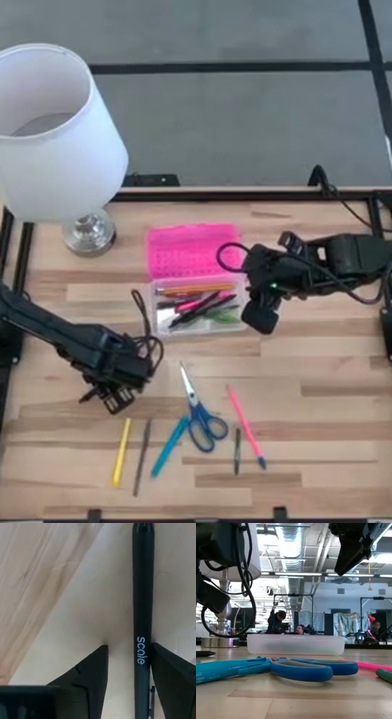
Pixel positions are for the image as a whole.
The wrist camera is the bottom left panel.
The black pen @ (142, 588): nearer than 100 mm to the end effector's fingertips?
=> yes
